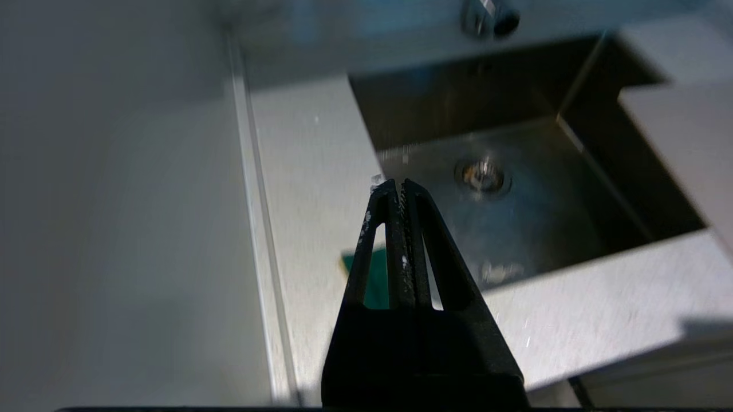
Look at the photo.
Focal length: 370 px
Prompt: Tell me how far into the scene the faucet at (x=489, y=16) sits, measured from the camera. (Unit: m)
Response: 0.583

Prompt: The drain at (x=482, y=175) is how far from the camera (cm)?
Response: 77.2

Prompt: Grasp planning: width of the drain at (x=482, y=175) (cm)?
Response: 11.8

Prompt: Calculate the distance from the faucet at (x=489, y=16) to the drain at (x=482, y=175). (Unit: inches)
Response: 12.0

